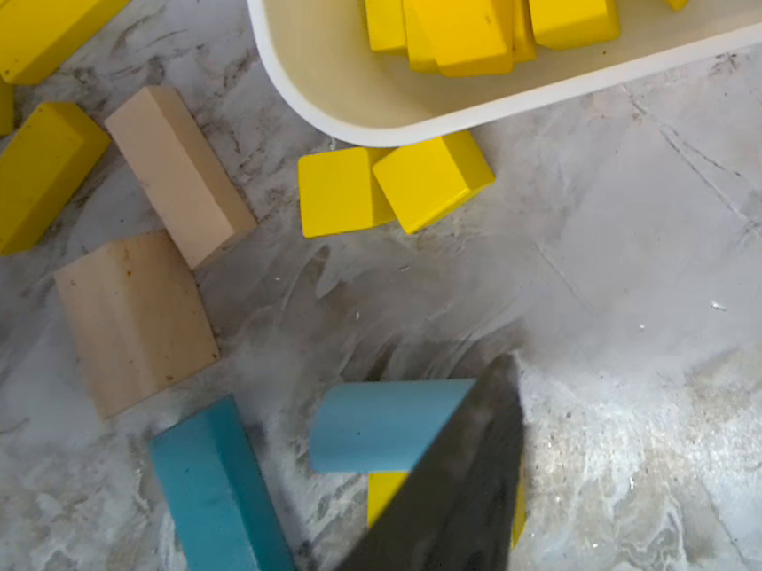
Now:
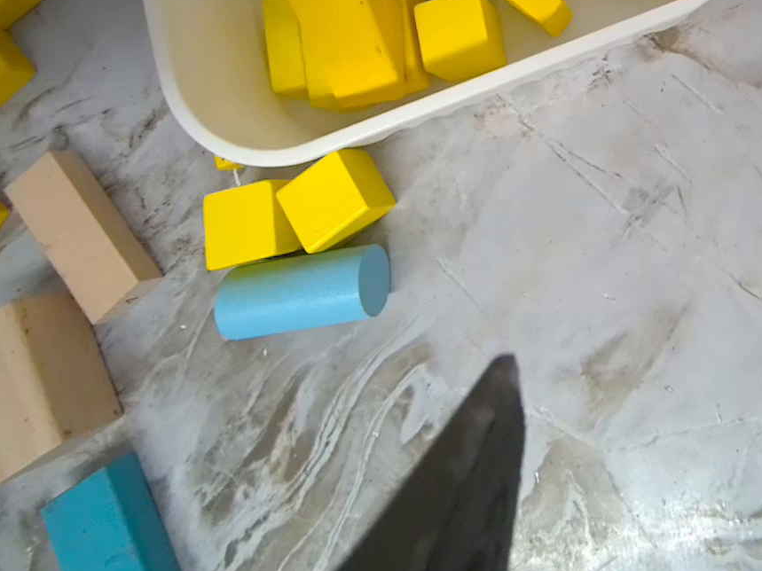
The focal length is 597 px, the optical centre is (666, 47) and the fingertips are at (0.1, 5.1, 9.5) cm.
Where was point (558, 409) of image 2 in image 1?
[658, 417]
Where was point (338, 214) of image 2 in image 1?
[438, 197]
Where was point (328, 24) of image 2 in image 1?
out of view
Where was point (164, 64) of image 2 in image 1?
[258, 13]
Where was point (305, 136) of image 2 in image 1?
[405, 108]
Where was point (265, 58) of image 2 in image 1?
[363, 12]
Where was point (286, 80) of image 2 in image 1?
[385, 39]
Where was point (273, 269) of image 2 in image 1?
[368, 236]
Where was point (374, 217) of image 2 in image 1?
[473, 195]
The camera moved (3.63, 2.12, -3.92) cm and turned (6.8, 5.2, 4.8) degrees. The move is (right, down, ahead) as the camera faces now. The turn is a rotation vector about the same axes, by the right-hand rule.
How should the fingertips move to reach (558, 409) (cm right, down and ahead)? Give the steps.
Same point in image 1: (658, 417)
Lens distortion: small
Without the rotation = (658, 417) rotated by (-6.8, -5.2, -4.8) degrees = (638, 526)
Disparity in y = 526 - 409 = 117 px
Pixels from centre = 526 - 47 = 479 px
Depth = (focal length * move down - pixels from centre * move ahead) / disparity = (597 * 2.12 - 479 * (-3.92)) / 117 = (1265.64 - (-1877.68)) / 117 = 3143.32 / 117 = 26.9 cm
Right of the camera: about -4.9 cm
Down from the camera: about 15.2 cm
Offset = (right, down, depth) - fingertips = (-4.9, 15.2, 26.9) - (0.1, 5.1, 9.5) = (-5.0, 10.1, 17.4) cm
If I closed now, would that point be between the fingertips? no
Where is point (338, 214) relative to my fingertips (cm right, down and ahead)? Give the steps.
Same point in image 1: (438, 197)
Lens distortion: small
Without the rotation = (438, 197) rotated by (-6.8, -5.2, -4.8) degrees = (380, 306)
Disparity in y = 306 - 214 = 92 px
Pixels from centre = 306 - 47 = 259 px
Depth = (focal length * move down - pixels from centre * move ahead) / disparity = (597 * 2.12 - 259 * (-3.92)) / 92 = (1265.64 - (-1015.28)) / 92 = 2280.92 / 92 = 24.8 cm
Right of the camera: about -13.6 cm
Down from the camera: about 6.5 cm
Offset = (right, down, depth) - fingertips = (-13.6, 6.5, 24.8) - (0.1, 5.1, 9.5) = (-13.7, 1.4, 15.3) cm
If I closed now, would that point be between the fingertips? no
